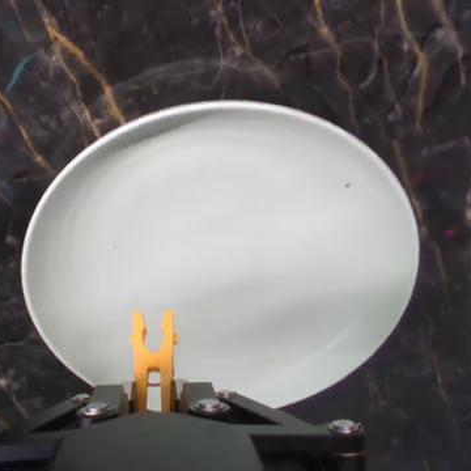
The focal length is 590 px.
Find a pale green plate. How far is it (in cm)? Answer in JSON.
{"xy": [266, 224], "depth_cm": 31.0}
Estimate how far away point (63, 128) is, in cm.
28.4
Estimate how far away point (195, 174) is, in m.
0.29
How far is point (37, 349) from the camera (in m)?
0.36
